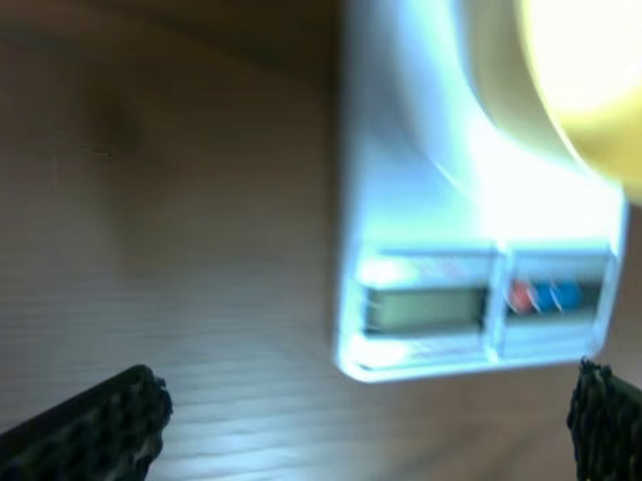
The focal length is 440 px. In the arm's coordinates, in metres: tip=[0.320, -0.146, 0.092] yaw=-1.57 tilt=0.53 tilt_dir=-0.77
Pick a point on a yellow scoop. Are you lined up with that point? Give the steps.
Yellow scoop: at (623, 82)
Where the gripper would land: (279, 299)
Error right in the picture: about 0.137 m
Error up in the picture: about 0.095 m
Picture right, in the arm's axes = (cos(yaw), sin(yaw)) = (cos(-1.57), sin(-1.57)) = (0.001, -1.000)
Picture up, in the arm's axes = (-sin(yaw), cos(yaw)) = (1.000, 0.001)
Move = error right * picture right + error up * picture up = 0.137 * (0.001, -1.000) + 0.095 * (1.000, 0.001) = (0.095, -0.137) m
New position = tip + move = (0.320, -0.146) + (0.095, -0.137) = (0.415, -0.283) m
Length of the move = sqrt(0.095^2 + (-0.137)^2) = 0.167 m
Lined up (within 0.02 m)? 0.167 >= 0.02, so no
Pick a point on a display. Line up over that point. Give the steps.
Display: at (405, 311)
Where the gripper would land: (279, 299)
Error right in the picture: about 0.052 m
Error up in the picture: about -0.006 m
Picture right, in the arm's axes = (cos(yaw), sin(yaw)) = (cos(-1.57), sin(-1.57)) = (0.001, -1.000)
Picture up, in the arm's axes = (-sin(yaw), cos(yaw)) = (1.000, 0.001)
Move = error right * picture right + error up * picture up = 0.052 * (0.001, -1.000) + (-0.006) * (1.000, 0.001) = (-0.006, -0.052) m
New position = tip + move = (0.320, -0.146) + (-0.006, -0.052) = (0.314, -0.198) m
Length of the move = sqrt((-0.006)^2 + (-0.052)^2) = 0.052 m
Lined up before the move (within 0.02 m)? 0.052 >= 0.02, so no
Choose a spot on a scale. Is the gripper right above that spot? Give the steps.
Scale: at (483, 227)
Where the gripper would land: (279, 299)
Error right in the picture: about 0.088 m
Error up in the picture: about 0.031 m
Picture right, in the arm's axes = (cos(yaw), sin(yaw)) = (cos(-1.57), sin(-1.57)) = (0.001, -1.000)
Picture up, in the arm's axes = (-sin(yaw), cos(yaw)) = (1.000, 0.001)
Move = error right * picture right + error up * picture up = 0.088 * (0.001, -1.000) + 0.031 * (1.000, 0.001) = (0.031, -0.088) m
New position = tip + move = (0.320, -0.146) + (0.031, -0.088) = (0.351, -0.234) m
Length of the move = sqrt(0.031^2 + (-0.088)^2) = 0.093 m
Lined up (within 0.02 m)? 0.093 >= 0.02, so no
